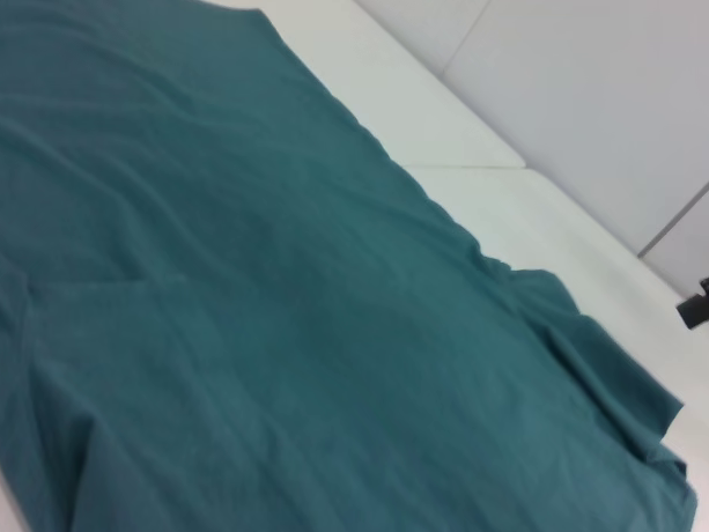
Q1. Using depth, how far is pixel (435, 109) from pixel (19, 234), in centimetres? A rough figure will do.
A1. Approx. 64 centimetres.

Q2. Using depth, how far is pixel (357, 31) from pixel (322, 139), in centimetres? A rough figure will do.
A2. Approx. 41 centimetres.

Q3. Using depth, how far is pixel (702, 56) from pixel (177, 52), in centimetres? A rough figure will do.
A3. Approx. 57 centimetres.

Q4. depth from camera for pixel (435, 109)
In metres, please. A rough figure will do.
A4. Approx. 0.91 metres.

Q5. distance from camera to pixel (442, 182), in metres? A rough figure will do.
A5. Approx. 0.73 metres.

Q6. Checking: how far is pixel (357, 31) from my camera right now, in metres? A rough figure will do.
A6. Approx. 1.00 metres.

